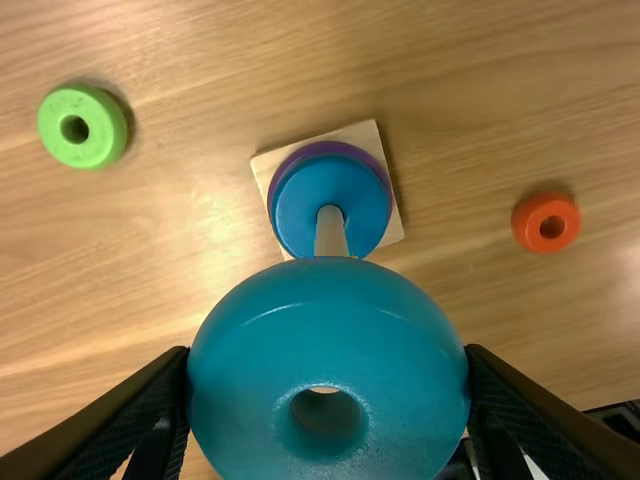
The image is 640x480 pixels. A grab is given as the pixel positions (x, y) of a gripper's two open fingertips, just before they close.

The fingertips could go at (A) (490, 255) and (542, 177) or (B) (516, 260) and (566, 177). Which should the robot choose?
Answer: B

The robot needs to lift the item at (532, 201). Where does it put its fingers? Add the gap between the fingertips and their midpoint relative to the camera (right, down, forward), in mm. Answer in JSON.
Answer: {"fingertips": [[513, 257], [567, 180]], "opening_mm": 64, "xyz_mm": [155, -13, 279]}

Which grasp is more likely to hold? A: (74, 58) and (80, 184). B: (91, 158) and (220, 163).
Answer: A

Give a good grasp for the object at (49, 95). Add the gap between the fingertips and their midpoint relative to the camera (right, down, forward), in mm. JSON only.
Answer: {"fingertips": [[74, 65], [107, 182]], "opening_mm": 74, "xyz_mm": [-152, -73, 253]}

